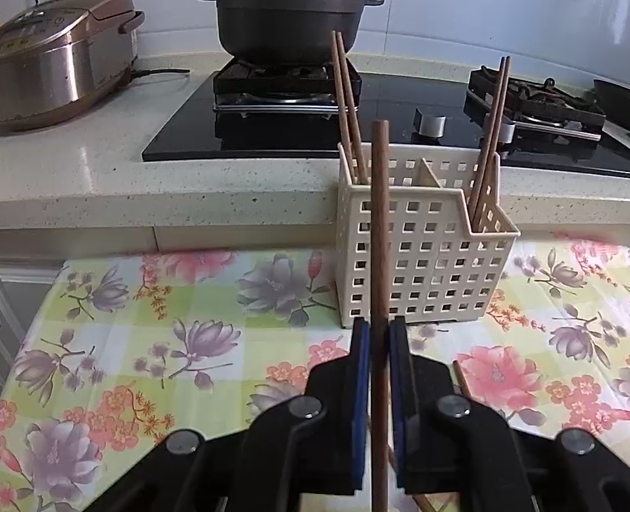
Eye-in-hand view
[INFO] range delta the white slotted basket seen at 433,260 minus the brown chopstick seen at 380,208: 19.4 cm
[INFO] range delta pixel 71,93 minus pixel 253,446: 44.0 cm
[INFO] range delta the black pot seen at 288,15 minus pixel 521,326: 9.7 cm
